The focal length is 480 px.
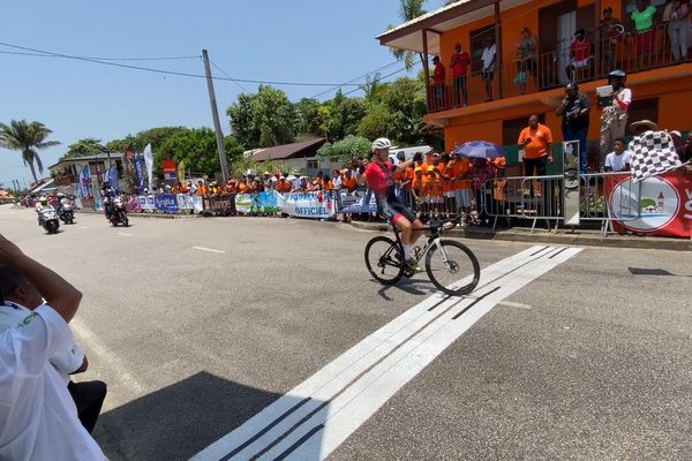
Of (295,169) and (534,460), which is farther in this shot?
(295,169)

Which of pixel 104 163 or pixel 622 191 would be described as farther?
pixel 104 163

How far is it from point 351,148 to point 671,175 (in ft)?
100.0

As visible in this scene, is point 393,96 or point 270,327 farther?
point 393,96

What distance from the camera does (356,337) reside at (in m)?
4.86

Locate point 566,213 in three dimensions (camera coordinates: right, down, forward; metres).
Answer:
(4.27, -0.32, 9.25)

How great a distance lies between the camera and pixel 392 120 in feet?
122

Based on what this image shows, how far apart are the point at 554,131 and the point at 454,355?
1298 cm

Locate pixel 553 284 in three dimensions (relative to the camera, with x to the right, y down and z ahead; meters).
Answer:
(2.65, 0.69, 6.13)

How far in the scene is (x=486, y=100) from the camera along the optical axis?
52.7 feet

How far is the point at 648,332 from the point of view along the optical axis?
4.37 metres

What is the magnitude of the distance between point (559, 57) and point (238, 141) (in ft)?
138

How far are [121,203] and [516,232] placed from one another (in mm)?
16369

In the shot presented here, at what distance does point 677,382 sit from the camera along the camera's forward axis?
3.48 metres

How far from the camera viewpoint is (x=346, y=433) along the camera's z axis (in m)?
3.23

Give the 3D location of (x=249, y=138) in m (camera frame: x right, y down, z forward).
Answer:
(-10.32, -9.82, 51.31)

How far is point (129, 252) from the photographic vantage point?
11938 mm

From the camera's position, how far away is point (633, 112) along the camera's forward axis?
13719 mm

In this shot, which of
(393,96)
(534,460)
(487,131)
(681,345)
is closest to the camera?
(534,460)

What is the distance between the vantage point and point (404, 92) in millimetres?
36562

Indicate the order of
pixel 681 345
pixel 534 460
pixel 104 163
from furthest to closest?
pixel 104 163, pixel 681 345, pixel 534 460

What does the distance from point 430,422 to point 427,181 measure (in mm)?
8868

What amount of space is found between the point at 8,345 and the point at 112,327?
15.9 ft
